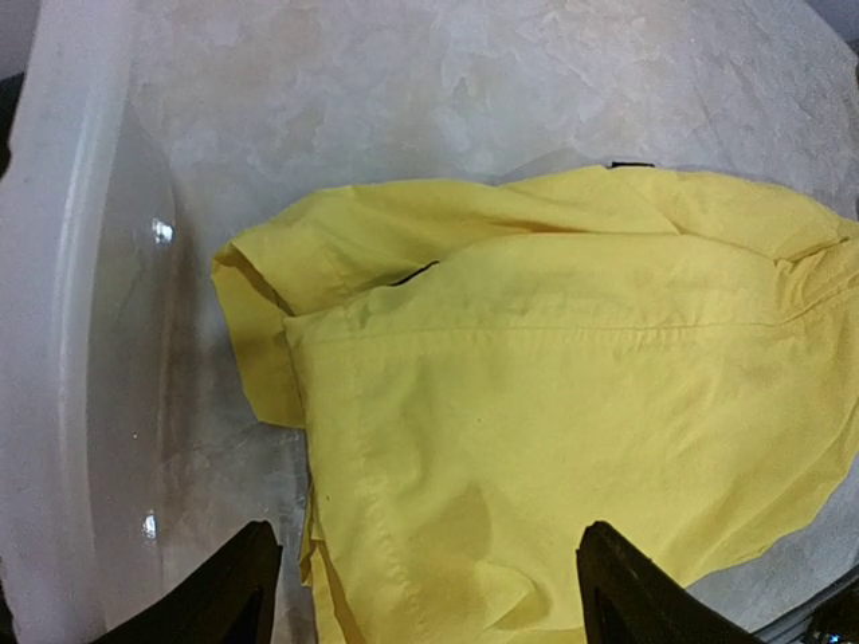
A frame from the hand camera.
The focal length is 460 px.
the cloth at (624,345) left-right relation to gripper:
right
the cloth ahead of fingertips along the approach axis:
11.2 cm
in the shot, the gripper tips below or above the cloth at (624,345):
below
